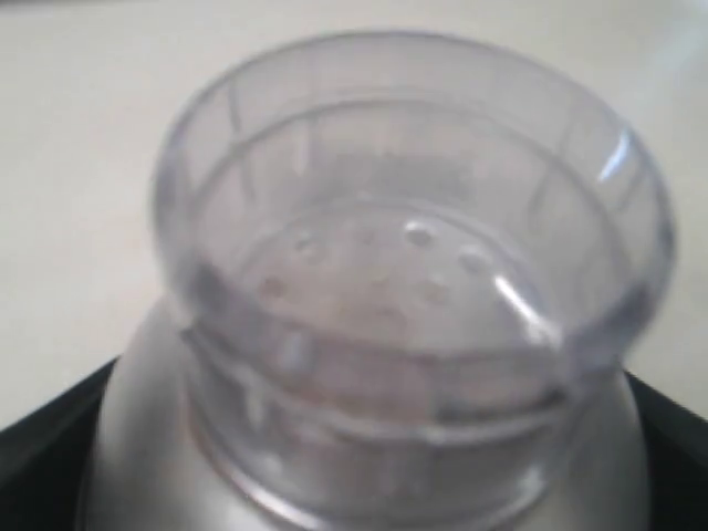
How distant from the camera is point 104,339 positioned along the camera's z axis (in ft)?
1.171
